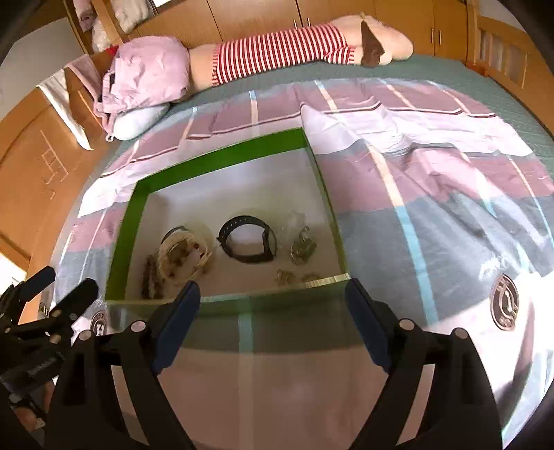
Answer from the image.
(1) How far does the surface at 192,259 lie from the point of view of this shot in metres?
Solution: 0.271
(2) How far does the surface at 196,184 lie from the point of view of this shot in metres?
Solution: 0.319
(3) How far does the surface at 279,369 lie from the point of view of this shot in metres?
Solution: 0.179
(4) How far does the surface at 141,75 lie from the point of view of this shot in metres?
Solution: 0.479
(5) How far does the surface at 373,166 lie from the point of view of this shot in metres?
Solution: 0.275
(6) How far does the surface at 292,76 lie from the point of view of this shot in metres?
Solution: 0.573
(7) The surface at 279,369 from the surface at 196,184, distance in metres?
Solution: 0.284
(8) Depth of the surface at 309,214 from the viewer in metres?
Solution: 0.268
